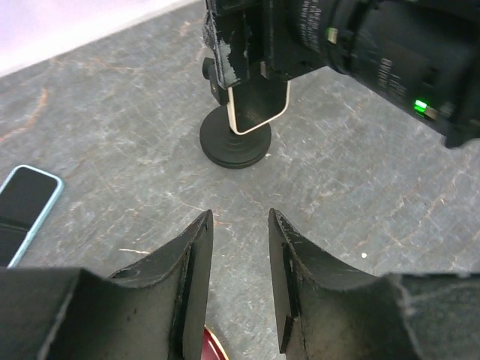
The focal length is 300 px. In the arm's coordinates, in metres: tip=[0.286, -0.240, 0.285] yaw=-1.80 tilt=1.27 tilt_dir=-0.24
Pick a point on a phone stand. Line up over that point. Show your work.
Phone stand: at (235, 146)
Going straight down, the gripper lands at: (237, 269)
Offset right in the image ≈ -0.005 m
Offset up in the image ≈ 0.175 m
Image right, in the arm's axes = (cos(yaw), sin(yaw)) = (cos(-1.80), sin(-1.80)) = (-0.227, -0.974)
Image up, in the arm's axes = (-sin(yaw), cos(yaw)) = (0.974, -0.227)
Move = offset right × image right + offset up × image up = -0.005 × (-0.227, -0.974) + 0.175 × (0.974, -0.227) = (0.172, -0.035) m
Target = tip + move = (0.286, -0.240) + (0.172, -0.035) = (0.458, -0.275) m
Length of the move = √(0.172² + (-0.035)²) = 0.176 m
Lined up already (within 0.02 m)? 0.176 ≥ 0.02, so no
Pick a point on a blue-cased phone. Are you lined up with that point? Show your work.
Blue-cased phone: at (26, 199)
Going straight down, the gripper lands at: (237, 269)
Offset right in the image ≈ -0.301 m
Offset up in the image ≈ 0.095 m
Image right, in the arm's axes = (cos(yaw), sin(yaw)) = (cos(-1.80), sin(-1.80)) = (-0.227, -0.974)
Image up, in the arm's axes = (-sin(yaw), cos(yaw)) = (0.974, -0.227)
Move = offset right × image right + offset up × image up = -0.301 × (-0.227, -0.974) + 0.095 × (0.974, -0.227) = (0.161, 0.272) m
Target = tip + move = (0.286, -0.240) + (0.161, 0.272) = (0.447, 0.032) m
Length of the move = √(0.161² + 0.272²) = 0.316 m
Lined up (within 0.02 m)? 0.316 ≥ 0.02, so no
